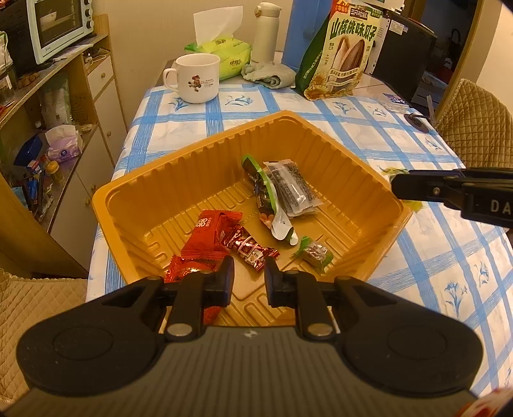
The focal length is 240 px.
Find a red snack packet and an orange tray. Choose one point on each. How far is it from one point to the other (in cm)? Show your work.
Red snack packet: at (214, 223), depth ≈ 23.3 cm
Orange tray: at (147, 212), depth ≈ 23.8 cm
Difference across the image ≈ 7.6 cm
Depth difference = 23.8 - 23.3 = 0.5 cm
Straight-line distance = √(difference across the image² + depth difference²) = √(7.6² + 0.5²) = 7.6 cm
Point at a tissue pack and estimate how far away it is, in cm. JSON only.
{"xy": [234, 52], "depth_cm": 47.5}
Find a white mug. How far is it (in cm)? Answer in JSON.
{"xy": [196, 71], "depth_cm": 36.6}
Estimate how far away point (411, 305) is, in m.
0.06
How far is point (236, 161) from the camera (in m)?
0.29
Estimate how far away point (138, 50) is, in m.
0.92
